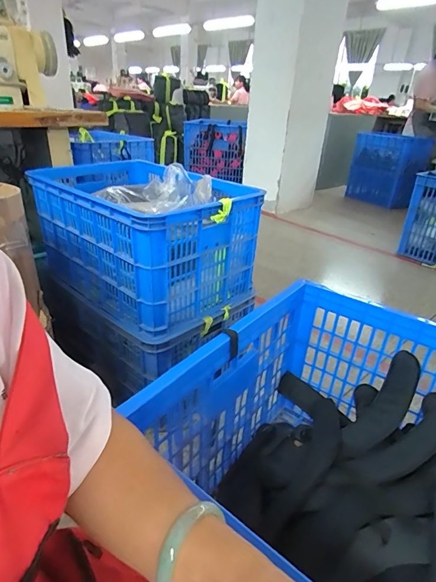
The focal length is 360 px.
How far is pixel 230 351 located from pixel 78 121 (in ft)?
2.833

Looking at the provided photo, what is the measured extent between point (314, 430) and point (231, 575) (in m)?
0.726

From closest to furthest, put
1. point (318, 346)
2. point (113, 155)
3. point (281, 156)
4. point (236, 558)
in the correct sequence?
point (236, 558) → point (318, 346) → point (113, 155) → point (281, 156)

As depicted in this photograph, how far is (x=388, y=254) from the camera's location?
214.8 cm

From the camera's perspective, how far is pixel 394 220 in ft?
7.950

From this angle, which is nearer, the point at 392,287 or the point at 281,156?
the point at 392,287

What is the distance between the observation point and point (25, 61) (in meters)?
1.078

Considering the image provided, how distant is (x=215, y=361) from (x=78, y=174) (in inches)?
32.52

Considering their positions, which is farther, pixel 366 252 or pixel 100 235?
pixel 366 252

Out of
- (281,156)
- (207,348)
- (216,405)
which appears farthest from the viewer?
(281,156)

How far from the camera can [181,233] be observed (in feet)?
2.654

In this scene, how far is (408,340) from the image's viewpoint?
788 mm

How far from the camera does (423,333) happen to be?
76.0 cm

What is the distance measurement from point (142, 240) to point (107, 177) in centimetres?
56.4

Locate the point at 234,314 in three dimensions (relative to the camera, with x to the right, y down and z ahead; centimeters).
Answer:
(4.9, 7.0, 105.1)

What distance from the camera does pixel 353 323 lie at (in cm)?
85.4

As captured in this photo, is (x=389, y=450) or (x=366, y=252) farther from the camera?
(x=366, y=252)

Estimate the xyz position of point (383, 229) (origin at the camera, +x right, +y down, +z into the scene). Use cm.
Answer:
(110.8, -40.9, 239.4)

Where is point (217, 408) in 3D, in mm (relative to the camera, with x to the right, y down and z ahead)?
(-2, 240, 729)

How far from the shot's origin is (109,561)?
0.355 meters

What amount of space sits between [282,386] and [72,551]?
75.9cm

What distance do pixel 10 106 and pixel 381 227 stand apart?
7.222 feet

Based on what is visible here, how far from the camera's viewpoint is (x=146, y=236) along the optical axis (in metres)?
0.738
